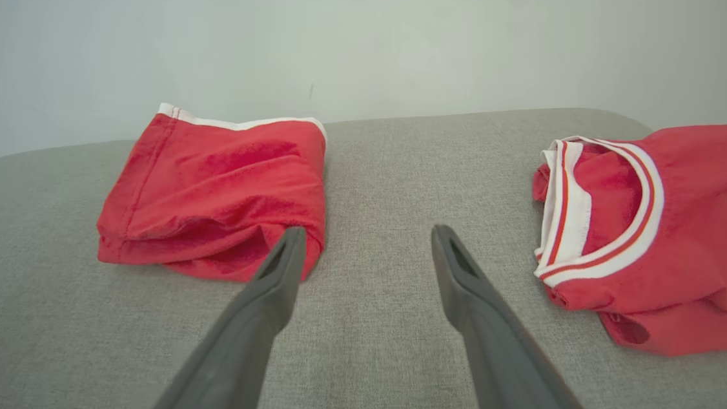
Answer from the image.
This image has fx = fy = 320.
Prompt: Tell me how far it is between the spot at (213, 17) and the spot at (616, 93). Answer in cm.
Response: 72.4 cm.

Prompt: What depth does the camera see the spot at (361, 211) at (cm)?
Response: 26.6 cm.

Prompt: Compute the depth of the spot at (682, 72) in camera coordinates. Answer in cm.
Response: 54.3 cm.

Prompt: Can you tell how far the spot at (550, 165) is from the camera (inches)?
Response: 9.7 in.

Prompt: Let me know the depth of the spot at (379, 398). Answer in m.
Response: 0.158 m.

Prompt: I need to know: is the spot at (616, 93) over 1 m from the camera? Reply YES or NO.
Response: NO.

